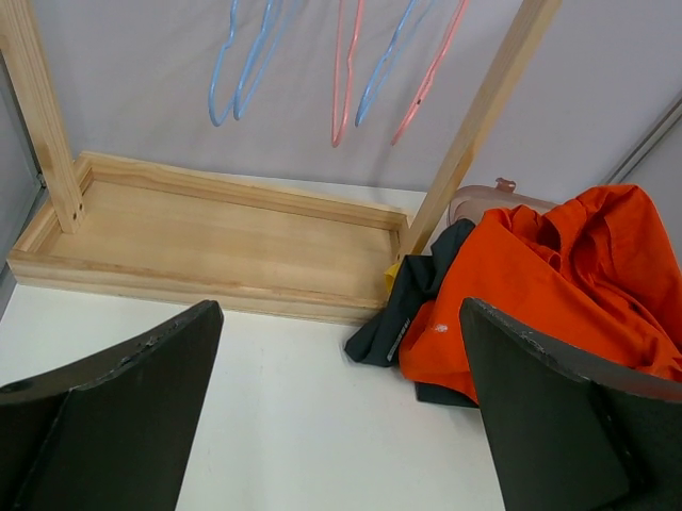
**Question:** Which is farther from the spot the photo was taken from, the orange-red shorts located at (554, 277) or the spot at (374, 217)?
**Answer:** The spot at (374, 217), it's more distant.

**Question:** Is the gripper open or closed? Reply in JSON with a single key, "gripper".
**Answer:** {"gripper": "open"}

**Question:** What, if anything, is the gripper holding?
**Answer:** Nothing

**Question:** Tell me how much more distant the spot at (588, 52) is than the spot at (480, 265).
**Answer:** I'd say 19.8 centimeters.

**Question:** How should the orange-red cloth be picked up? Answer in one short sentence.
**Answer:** Pinch a raised fold of the fabric and lift slowly so that it doesn't drag the other items along.

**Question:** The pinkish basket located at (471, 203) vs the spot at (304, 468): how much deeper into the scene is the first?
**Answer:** The gap is 31.4 centimeters.

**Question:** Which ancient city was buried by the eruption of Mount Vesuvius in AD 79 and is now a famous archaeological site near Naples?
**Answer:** Pompeii

